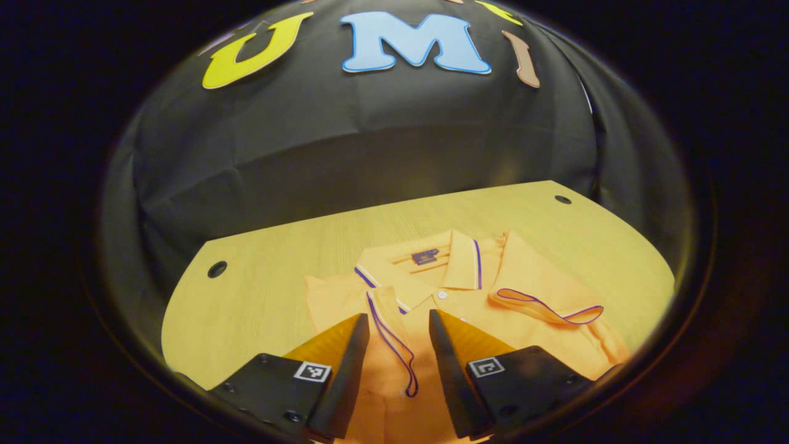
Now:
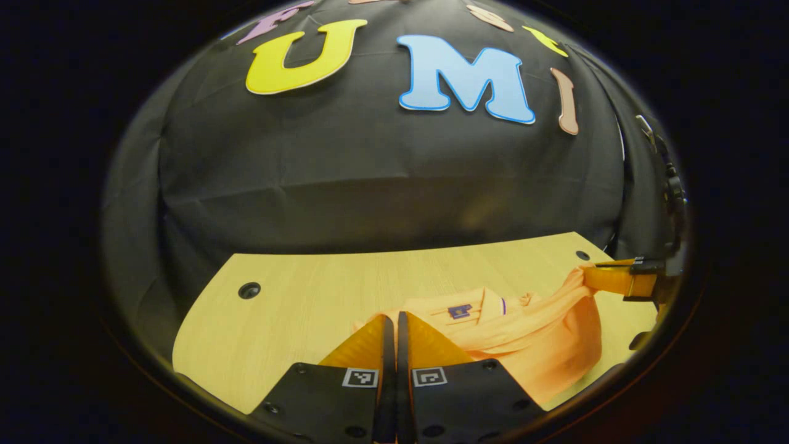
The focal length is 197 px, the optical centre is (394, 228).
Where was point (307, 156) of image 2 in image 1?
[260, 130]
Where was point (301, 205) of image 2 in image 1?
[260, 177]
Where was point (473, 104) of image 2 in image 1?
[420, 60]
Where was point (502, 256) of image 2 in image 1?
[472, 205]
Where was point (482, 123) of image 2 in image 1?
[433, 75]
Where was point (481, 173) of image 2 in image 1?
[436, 122]
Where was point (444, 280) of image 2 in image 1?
[408, 231]
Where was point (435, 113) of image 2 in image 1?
[381, 71]
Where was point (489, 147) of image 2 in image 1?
[441, 97]
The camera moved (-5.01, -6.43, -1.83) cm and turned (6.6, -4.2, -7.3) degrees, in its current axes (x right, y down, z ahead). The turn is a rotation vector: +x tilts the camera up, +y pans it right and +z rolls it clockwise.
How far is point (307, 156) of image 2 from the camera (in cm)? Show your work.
Match in image 1: (260, 130)
Lens distortion: too large to triangulate
Estimated depth ≈ 38.4 cm
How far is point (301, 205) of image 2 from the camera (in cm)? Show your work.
Match in image 1: (260, 177)
Lens distortion: too large to triangulate
Estimated depth ≈ 42.9 cm
